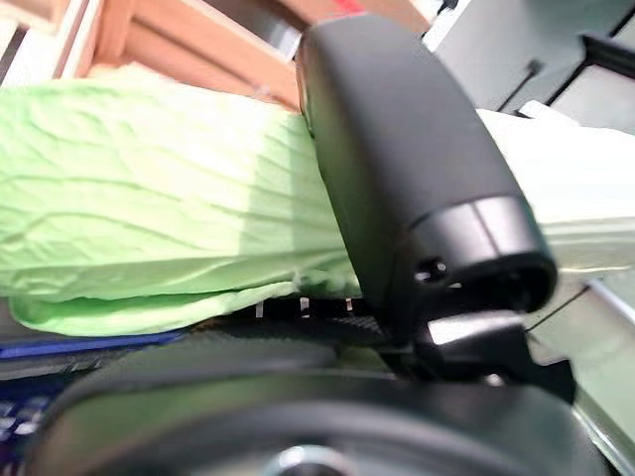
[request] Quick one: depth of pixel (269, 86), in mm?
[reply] Roughly 518 millimeters.
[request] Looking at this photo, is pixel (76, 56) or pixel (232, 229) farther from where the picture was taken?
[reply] Pixel (76, 56).
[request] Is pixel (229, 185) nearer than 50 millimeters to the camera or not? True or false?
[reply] False.
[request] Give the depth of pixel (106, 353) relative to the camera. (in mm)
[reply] Roughly 318 millimeters.
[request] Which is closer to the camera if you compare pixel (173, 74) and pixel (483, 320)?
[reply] Pixel (483, 320).
